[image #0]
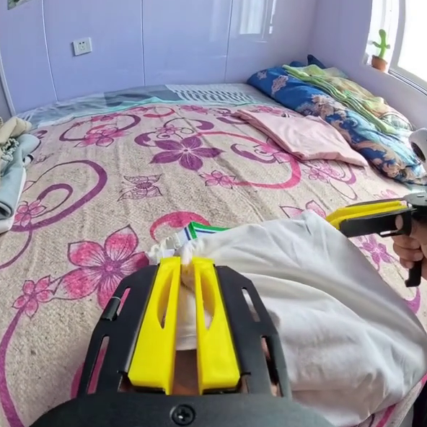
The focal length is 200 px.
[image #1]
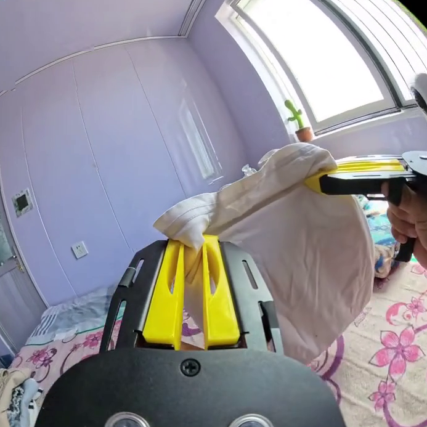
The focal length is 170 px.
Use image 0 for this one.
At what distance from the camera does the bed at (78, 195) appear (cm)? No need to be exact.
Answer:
35
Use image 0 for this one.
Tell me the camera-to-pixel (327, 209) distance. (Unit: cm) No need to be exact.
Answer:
42
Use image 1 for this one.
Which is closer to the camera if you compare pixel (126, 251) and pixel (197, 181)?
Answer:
pixel (126, 251)
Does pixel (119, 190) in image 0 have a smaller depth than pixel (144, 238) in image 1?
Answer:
Yes.
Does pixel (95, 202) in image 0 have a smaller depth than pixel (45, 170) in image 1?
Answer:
Yes.
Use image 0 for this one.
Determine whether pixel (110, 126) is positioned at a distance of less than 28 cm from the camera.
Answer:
No.
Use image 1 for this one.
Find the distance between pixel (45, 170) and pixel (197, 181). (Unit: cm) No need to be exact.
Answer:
146
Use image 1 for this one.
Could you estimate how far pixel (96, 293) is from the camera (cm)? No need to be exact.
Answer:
110
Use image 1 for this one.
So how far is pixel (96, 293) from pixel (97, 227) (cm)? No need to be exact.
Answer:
56
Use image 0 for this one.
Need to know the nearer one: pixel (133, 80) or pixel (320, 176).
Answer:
pixel (320, 176)
